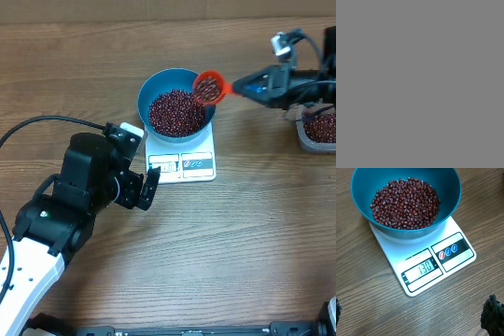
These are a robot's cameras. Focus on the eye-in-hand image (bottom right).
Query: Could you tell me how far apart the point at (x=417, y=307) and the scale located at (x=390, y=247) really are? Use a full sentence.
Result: Measured point to point, the point at (x=417, y=307) and the scale located at (x=390, y=247) are 11.6 centimeters apart.
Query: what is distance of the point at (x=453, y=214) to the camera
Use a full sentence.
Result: The distance from the camera to the point at (x=453, y=214) is 33.7 centimeters.
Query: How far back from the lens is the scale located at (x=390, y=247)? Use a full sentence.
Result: Along the camera's viewing axis, the scale located at (x=390, y=247) is 27.2 centimeters out.
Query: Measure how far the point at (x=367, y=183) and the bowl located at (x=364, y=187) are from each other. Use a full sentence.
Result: Going straight from the point at (x=367, y=183) to the bowl located at (x=364, y=187) covers 1.1 centimeters.
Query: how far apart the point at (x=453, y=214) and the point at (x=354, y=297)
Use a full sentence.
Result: A string stretched from the point at (x=453, y=214) to the point at (x=354, y=297) would measure 25.9 centimeters.
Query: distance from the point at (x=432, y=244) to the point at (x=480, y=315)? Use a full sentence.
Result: A straight line from the point at (x=432, y=244) to the point at (x=480, y=315) would be 15.0 centimeters long.
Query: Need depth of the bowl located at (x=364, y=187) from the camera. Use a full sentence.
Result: The bowl located at (x=364, y=187) lies at roughly 25.1 centimeters from the camera.
